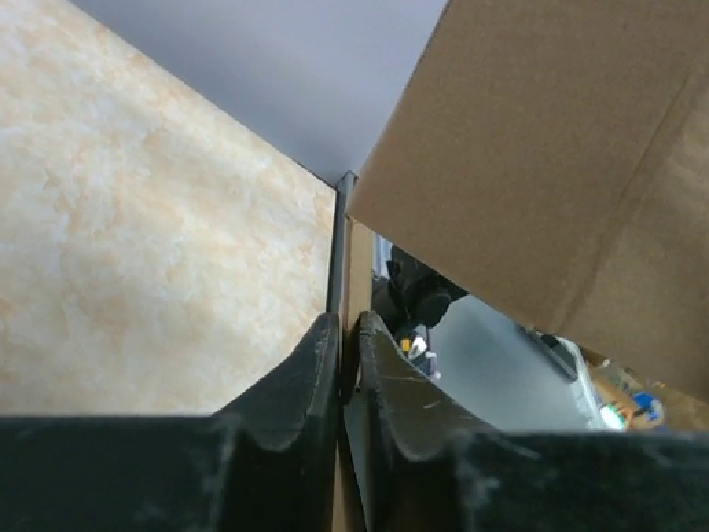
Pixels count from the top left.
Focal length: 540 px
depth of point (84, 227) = 454 mm
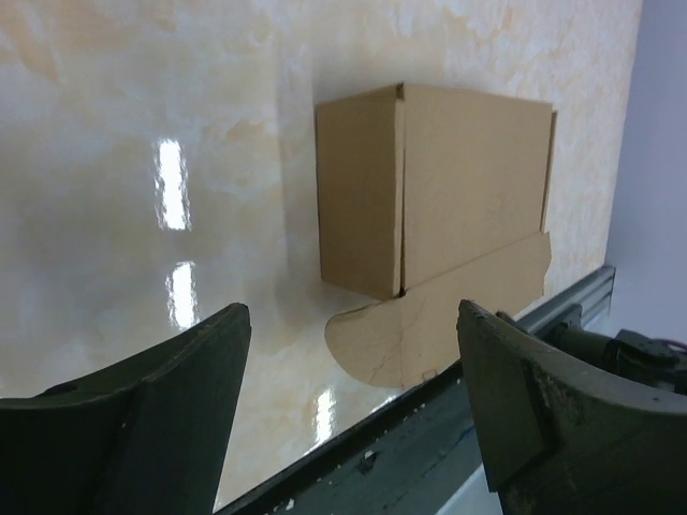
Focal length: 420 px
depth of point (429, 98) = 184 mm
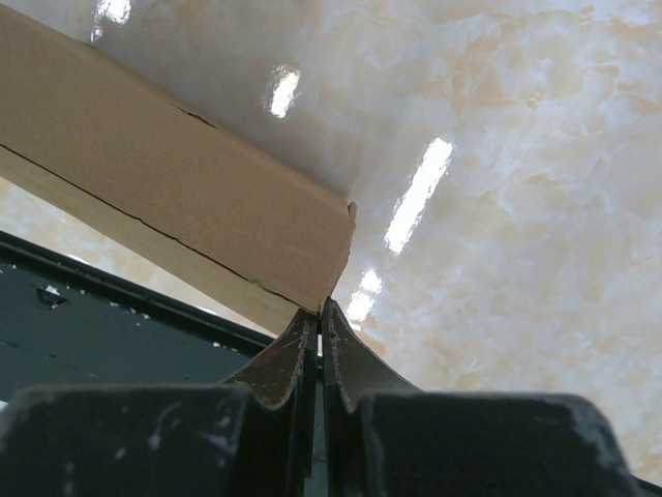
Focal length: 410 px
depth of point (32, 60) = 151 mm
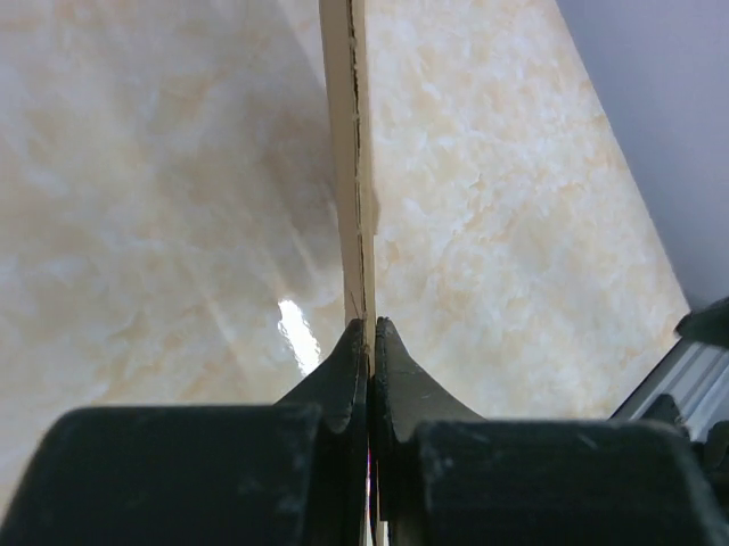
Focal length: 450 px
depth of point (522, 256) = 481 mm
